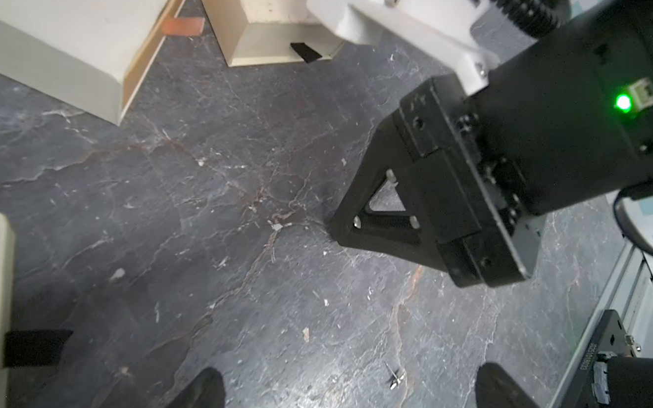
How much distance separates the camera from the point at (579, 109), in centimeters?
It's about 10.2 cm away.
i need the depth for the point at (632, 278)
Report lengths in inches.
Around 17.9 in.
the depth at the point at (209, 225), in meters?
About 0.162 m.
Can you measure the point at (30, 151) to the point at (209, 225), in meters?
Close to 0.070 m.
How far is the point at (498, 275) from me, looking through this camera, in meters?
0.106 m or so.
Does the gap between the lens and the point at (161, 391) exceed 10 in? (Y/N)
N.
